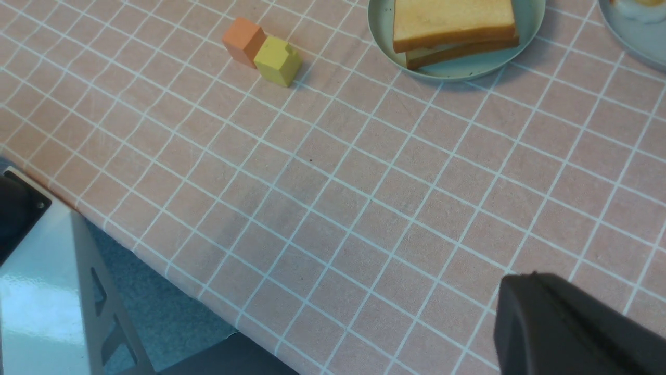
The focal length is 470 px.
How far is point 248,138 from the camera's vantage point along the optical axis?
529 mm

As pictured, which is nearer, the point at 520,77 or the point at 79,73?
the point at 520,77

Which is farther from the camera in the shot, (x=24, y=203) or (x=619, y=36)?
(x=24, y=203)

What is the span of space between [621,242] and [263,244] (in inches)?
13.09

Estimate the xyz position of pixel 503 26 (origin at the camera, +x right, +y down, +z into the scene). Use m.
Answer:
(0.155, -0.164, 0.458)

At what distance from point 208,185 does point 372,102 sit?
0.656 feet

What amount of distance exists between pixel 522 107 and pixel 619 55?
11.3 centimetres

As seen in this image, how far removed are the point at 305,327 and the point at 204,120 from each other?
267 mm

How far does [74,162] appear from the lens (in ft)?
1.837

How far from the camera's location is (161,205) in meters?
0.518

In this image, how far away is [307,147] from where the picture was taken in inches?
20.13

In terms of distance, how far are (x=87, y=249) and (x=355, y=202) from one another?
31.6 centimetres

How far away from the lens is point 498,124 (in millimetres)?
480

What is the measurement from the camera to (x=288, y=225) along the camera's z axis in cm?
48.3

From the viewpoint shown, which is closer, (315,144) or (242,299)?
(242,299)

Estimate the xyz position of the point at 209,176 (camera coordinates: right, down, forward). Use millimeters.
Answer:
(-147, -21, 520)

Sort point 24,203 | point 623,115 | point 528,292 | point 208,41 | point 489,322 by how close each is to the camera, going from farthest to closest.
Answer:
point 208,41
point 24,203
point 623,115
point 489,322
point 528,292

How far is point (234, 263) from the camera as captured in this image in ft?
1.570

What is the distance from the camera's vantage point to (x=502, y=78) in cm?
49.9

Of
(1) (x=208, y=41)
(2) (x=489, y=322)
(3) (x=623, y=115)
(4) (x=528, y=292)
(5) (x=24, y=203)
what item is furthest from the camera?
(1) (x=208, y=41)

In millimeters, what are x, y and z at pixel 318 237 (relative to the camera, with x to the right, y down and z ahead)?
(-25, 41, 472)

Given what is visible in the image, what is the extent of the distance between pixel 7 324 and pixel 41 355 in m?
0.058

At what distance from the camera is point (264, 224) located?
0.488 metres
